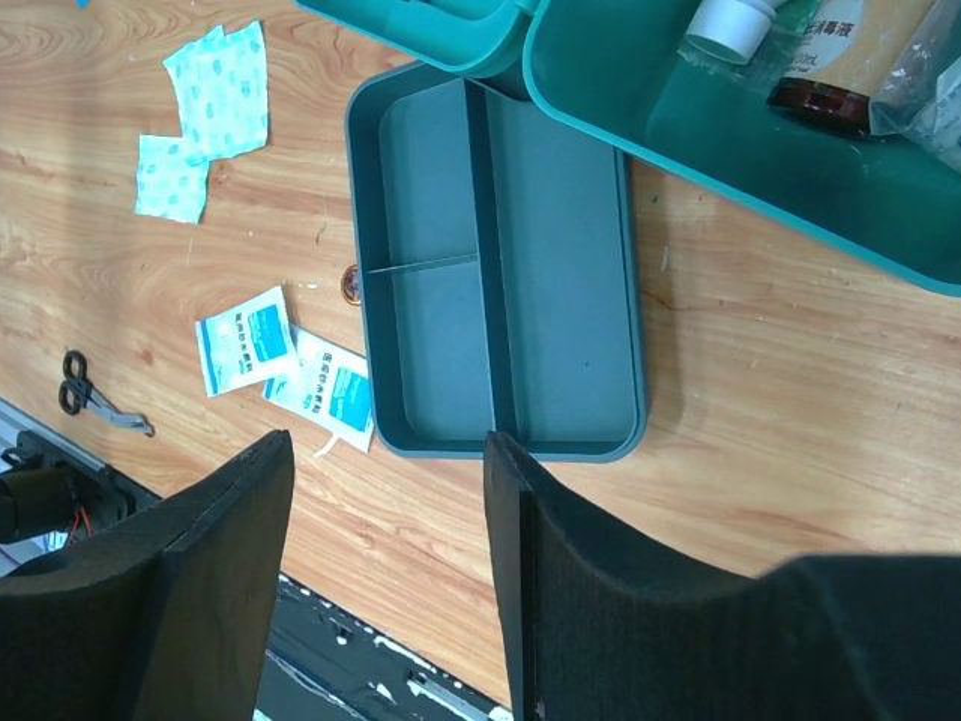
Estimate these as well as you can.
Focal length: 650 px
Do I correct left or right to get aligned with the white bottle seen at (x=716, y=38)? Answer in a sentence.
From the hand's current position, the white bottle seen at (x=716, y=38) is to the right.

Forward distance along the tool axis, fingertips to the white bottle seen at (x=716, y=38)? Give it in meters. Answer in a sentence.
Depth-wise, along the approach, the white bottle seen at (x=716, y=38) lies in front of the fingers by 0.177m.

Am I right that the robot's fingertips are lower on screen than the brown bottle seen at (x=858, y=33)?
Yes.

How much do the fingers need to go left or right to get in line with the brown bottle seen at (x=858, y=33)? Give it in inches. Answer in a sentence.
I need to move sideways to line up with the brown bottle seen at (x=858, y=33), and the move is 6.3in to the right.

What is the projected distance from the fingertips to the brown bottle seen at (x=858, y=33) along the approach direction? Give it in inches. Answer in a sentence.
The brown bottle seen at (x=858, y=33) lies ahead of the gripper tips, along the gripper axis, by 5.8in.

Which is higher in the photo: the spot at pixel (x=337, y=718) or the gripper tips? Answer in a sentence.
In the photo, the gripper tips appear higher than the spot at pixel (x=337, y=718).

